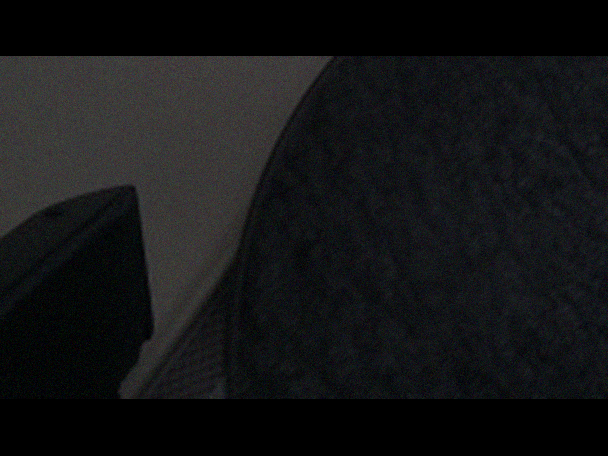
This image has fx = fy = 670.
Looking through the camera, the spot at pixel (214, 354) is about 165 millimetres away.
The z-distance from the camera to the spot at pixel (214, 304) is 166 millimetres.
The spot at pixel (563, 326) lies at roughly 143 millimetres from the camera.
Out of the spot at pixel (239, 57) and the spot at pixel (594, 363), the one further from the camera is the spot at pixel (239, 57).
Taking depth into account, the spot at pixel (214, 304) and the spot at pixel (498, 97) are 84 millimetres apart.
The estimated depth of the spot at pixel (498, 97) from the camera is 155 millimetres.
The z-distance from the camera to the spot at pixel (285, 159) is 151 millimetres.
